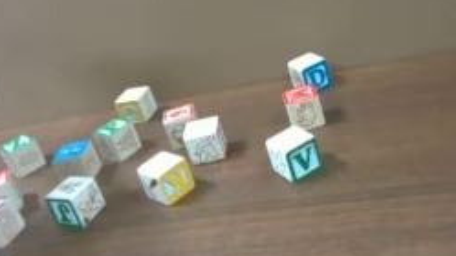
### How wide do my fingers need to spread to hold the pale cube at (77, 202)? Give it in cm.
4.3 cm

